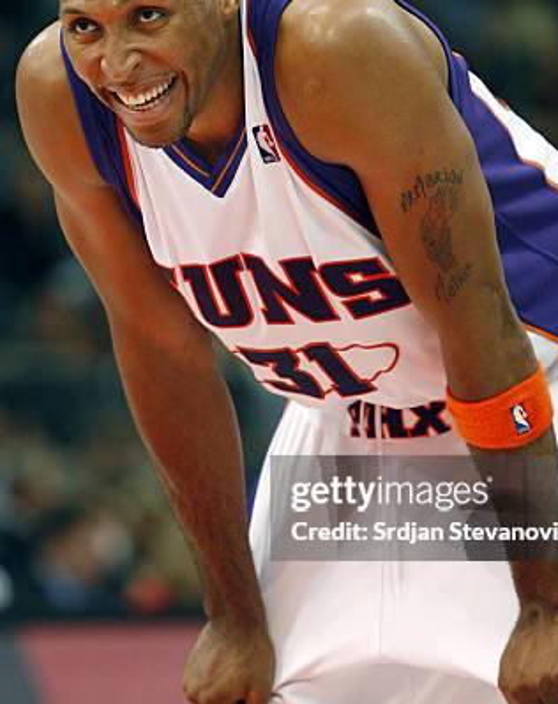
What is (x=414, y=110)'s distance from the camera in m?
6.49

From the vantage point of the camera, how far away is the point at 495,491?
6950 mm

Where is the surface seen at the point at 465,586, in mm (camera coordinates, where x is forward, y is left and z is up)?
(7447, -347, -438)

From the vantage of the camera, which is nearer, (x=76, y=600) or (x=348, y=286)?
(x=348, y=286)

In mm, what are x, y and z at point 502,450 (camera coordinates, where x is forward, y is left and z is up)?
(6829, -382, -169)

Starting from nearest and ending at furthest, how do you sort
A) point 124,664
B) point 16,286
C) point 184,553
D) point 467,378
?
point 467,378 → point 124,664 → point 184,553 → point 16,286

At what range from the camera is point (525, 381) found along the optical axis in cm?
677

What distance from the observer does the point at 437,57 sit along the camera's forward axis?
6836mm

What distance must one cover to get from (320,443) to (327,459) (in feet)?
0.18

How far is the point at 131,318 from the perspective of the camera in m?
7.91

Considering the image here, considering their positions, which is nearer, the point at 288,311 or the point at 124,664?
the point at 288,311

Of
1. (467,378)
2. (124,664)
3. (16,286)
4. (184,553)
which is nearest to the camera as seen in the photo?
(467,378)

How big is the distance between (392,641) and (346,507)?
1.23 ft

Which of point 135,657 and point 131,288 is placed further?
point 135,657

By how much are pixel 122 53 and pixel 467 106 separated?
0.86m

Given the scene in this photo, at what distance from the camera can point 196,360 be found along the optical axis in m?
8.03

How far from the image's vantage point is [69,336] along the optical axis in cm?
1791

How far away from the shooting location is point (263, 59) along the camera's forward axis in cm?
673

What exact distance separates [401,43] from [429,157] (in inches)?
7.9

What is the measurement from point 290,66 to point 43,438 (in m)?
9.94

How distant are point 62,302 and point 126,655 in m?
5.40

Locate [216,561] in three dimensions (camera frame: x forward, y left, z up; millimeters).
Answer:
(7972, 125, -419)

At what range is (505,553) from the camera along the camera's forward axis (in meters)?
7.25
